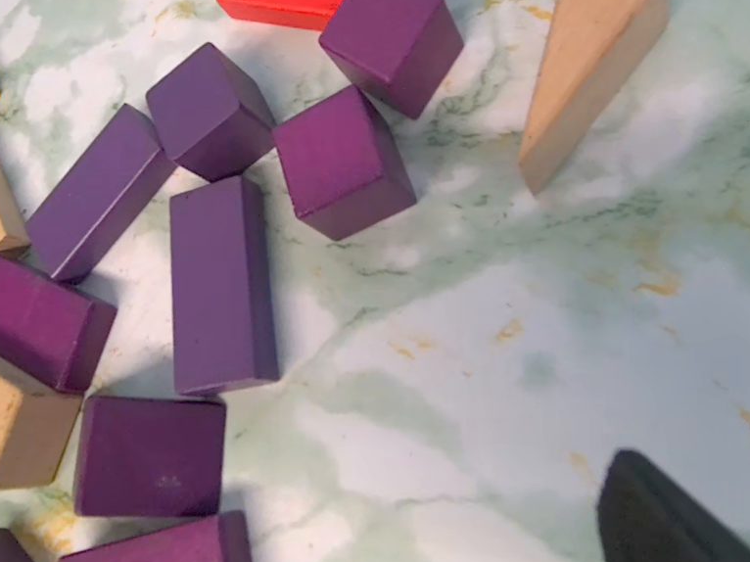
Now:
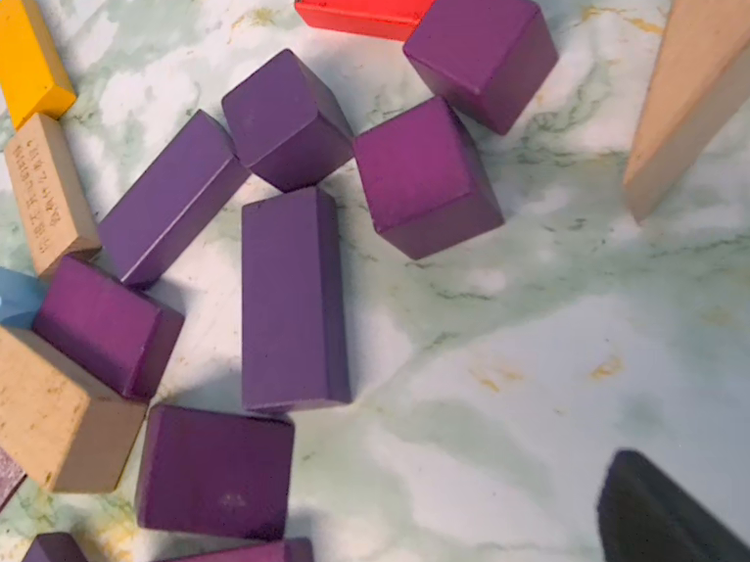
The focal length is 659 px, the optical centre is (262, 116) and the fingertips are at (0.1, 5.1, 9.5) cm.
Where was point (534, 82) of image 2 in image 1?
[441, 69]
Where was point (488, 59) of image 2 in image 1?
[397, 48]
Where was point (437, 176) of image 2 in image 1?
[353, 161]
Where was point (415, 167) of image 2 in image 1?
[333, 154]
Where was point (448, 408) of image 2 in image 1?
[369, 378]
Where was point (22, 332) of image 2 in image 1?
out of view
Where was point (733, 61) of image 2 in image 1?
[611, 47]
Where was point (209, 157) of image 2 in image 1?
[135, 150]
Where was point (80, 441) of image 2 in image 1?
[15, 437]
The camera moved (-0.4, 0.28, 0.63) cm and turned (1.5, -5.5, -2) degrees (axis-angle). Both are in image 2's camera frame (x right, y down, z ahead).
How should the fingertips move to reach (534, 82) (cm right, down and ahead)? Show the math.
Same point in image 1: (441, 69)
Lens distortion: small
Corrected for the turn = (441, 69) rotated by (-1.5, 5.5, 2) degrees = (512, 93)
Shift in x = 512 - 534 = -22 px
Pixels from centre = 512 - 262 = 250 px
Depth = (focal length × move right - pixels from centre × move ahead) / shift = (659 × (-0.4) - 250 × 0.63) / (-22) = (-263.6 - 157.5) / (-22) = -421.1 / (-22) = 19.1 cm
Right of the camera = (x - centre x) × depth / focal length = (534 - 262) × 19.1 / 659 = 7.9 cm
Down from the camera = (y - centre y) × depth / focal length = (82 - 116) × 19.1 / 659 = -1.0 cm
Offset = (right, down, depth) - fingertips = (7.9, -1.0, 19.1) - (0.1, 5.1, 9.5) = (7.8, -6.1, 9.6) cm
Between the fingers? no
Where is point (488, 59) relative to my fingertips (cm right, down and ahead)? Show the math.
Same point in image 1: (397, 48)
Lens distortion: small
Corrected for the turn = (397, 48) rotated by (-1.5, 5.5, 2) degrees = (466, 70)
Shift in x = 466 - 488 = -22 px
Pixels from centre = 466 - 262 = 204 px
Depth = (focal length × move right - pixels from centre × move ahead) / shift = (659 × (-0.4) - 204 × 0.63) / (-22) = (-263.6 - 128.52) / (-22) = -392.12 / (-22) = 17.8 cm
Right of the camera ≈ 6.1 cm
Down from the camera ≈ -1.4 cm
Offset = (right, down, depth) - fingertips = (6.1, -1.4, 17.8) - (0.1, 5.1, 9.5) = (6.0, -6.5, 8.3) cm
Between the fingers? no
